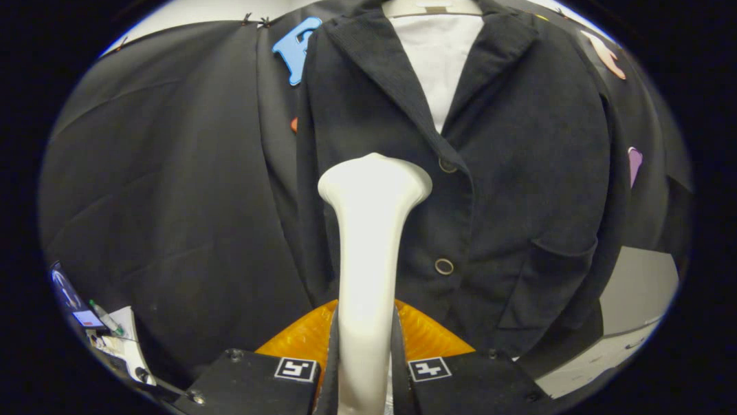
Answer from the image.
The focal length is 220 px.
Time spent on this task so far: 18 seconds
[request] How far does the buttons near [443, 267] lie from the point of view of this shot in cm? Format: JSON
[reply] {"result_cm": 22.8}
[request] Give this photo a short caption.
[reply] Gripper holding a white tool before a dark jacket
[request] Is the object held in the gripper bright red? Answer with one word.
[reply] No
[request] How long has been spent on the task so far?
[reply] 18 seconds
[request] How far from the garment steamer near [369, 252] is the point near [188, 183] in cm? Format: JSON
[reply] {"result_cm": 69.4}
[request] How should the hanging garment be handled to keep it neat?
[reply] Lift it by its hanger and avoid crushing or creasing the fabric.
